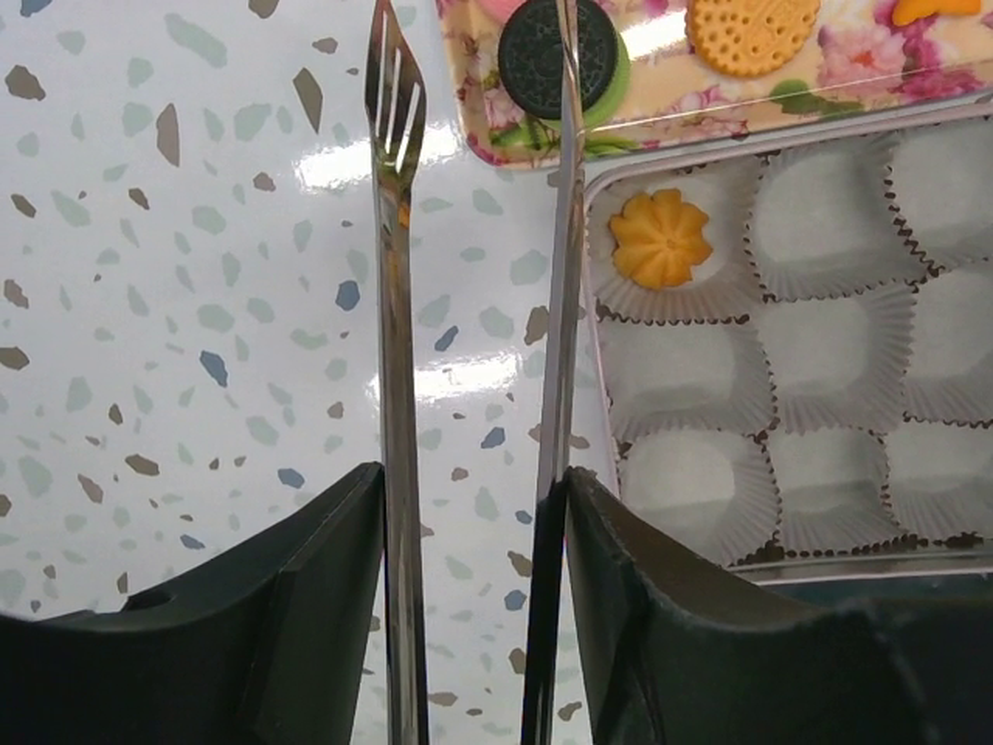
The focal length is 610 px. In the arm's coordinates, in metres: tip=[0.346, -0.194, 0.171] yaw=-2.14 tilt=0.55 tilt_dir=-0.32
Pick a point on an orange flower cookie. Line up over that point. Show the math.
Orange flower cookie: pixel (657, 232)
Going straight down, the gripper lands at: (533, 331)
Gap right in the image ≈ 0.054 m
Gap up in the image ≈ 0.050 m
Image right, in the arm's axes = (cos(yaw), sin(yaw)) = (cos(-2.14), sin(-2.14)) = (-0.539, -0.842)
Image up, in the arm's axes = (-sin(yaw), cos(yaw)) = (0.842, -0.539)
Move = gap right × image right + gap up × image up = 0.054 × (-0.539, -0.842) + 0.050 × (0.842, -0.539) = (0.013, -0.072) m
Target = tip + move = (0.346, -0.194) + (0.013, -0.072) = (0.359, -0.266) m
Length of the move = √(0.013² + (-0.072)²) = 0.073 m
Lined up before the move (within 0.02 m)? 0.073 ≥ 0.02, so no
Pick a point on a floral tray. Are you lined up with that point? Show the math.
Floral tray: pixel (860, 62)
Going straight down, the gripper lands at: (533, 331)
Gap right in the image ≈ 0.129 m
Gap up in the image ≈ 0.117 m
Image right, in the arm's axes = (cos(yaw), sin(yaw)) = (cos(-2.14), sin(-2.14)) = (-0.539, -0.842)
Image up, in the arm's axes = (-sin(yaw), cos(yaw)) = (0.842, -0.539)
Move = gap right × image right + gap up × image up = 0.129 × (-0.539, -0.842) + 0.117 × (0.842, -0.539) = (0.029, -0.172) m
Target = tip + move = (0.346, -0.194) + (0.029, -0.172) = (0.375, -0.366) m
Length of the move = √(0.029² + (-0.172)²) = 0.174 m
Lined up (within 0.02 m)? 0.174 ≥ 0.02, so no
